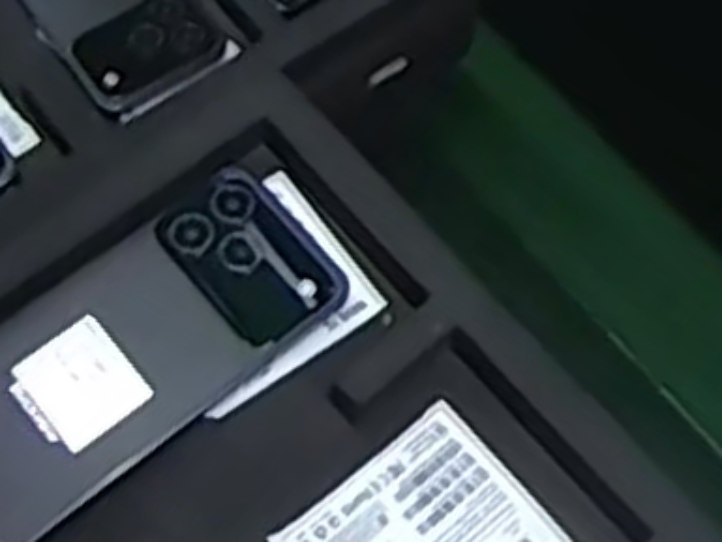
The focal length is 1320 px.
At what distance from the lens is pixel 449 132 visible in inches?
34.92

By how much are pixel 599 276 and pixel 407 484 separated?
43.7 cm

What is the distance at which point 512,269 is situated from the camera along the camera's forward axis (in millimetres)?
913

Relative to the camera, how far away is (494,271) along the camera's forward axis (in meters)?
0.91

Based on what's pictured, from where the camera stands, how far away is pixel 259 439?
0.50m

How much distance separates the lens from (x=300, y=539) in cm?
48.3

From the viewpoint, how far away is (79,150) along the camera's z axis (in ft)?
2.10

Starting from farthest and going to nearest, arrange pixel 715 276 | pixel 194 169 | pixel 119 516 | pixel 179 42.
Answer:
pixel 715 276, pixel 179 42, pixel 194 169, pixel 119 516

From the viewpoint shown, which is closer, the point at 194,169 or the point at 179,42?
the point at 194,169

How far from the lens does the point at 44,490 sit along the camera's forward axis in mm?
474

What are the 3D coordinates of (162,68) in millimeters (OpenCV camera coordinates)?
(-103, -104, 668)

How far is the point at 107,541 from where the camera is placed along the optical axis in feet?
1.55

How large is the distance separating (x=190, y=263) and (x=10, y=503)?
113mm

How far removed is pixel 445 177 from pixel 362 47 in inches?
8.36

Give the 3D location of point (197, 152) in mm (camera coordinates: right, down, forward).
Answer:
(-65, -47, 521)

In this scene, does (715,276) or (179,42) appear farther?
(715,276)

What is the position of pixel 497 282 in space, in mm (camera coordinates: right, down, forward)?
(93, 7, 914)

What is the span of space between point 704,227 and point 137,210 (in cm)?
49.0

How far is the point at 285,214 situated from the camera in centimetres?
52.6

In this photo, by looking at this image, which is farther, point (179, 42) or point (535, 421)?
point (179, 42)

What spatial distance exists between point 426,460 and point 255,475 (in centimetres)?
6.4

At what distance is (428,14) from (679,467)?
360mm

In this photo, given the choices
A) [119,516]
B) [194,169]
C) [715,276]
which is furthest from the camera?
[715,276]
